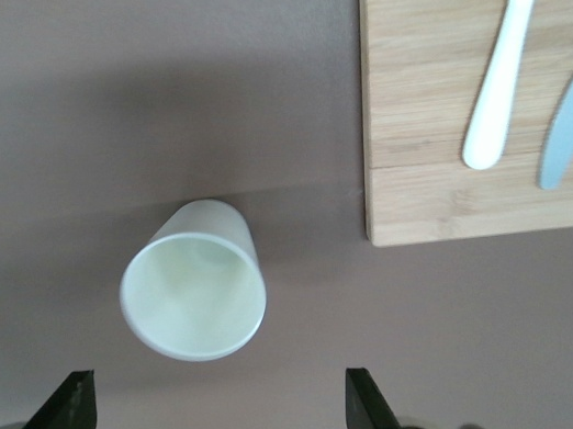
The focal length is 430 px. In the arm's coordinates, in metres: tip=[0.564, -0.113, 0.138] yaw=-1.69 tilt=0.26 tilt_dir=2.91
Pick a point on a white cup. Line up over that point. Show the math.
White cup: at (205, 258)
Where the gripper would land: (236, 232)
Gap right in the picture ~ -0.021 m
Gap up in the picture ~ -0.016 m
Picture right, in the arm's axes = (cos(yaw), sin(yaw)) = (cos(-1.69), sin(-1.69)) = (-0.119, -0.993)
Picture up, in the arm's axes = (-sin(yaw), cos(yaw)) = (0.993, -0.119)
Move = gap right * picture right + gap up * picture up = -0.021 * (-0.119, -0.993) + (-0.016) * (0.993, -0.119) = (-0.013, 0.023) m
Goal = tip + move = (0.564, -0.113) + (-0.013, 0.023) = (0.551, -0.090) m
Length of the move = sqrt((-0.013)**2 + 0.023**2) = 0.026 m
Lined up before the move (within 0.02 m)? 0.026 >= 0.02, so no
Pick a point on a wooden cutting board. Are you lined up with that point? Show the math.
Wooden cutting board: at (433, 10)
Where the gripper would land: (236, 232)
Gap right in the picture ~ 0.110 m
Gap up in the picture ~ 0.137 m
Picture right, in the arm's axes = (cos(yaw), sin(yaw)) = (cos(-1.69), sin(-1.69)) = (-0.119, -0.993)
Picture up, in the arm's axes = (-sin(yaw), cos(yaw)) = (0.993, -0.119)
Move = gap right * picture right + gap up * picture up = 0.110 * (-0.119, -0.993) + 0.137 * (0.993, -0.119) = (0.123, -0.126) m
Goal = tip + move = (0.564, -0.113) + (0.123, -0.126) = (0.687, -0.239) m
Length of the move = sqrt(0.123**2 + (-0.126)**2) = 0.176 m
Lined up (within 0.02 m)? 0.176 >= 0.02, so no
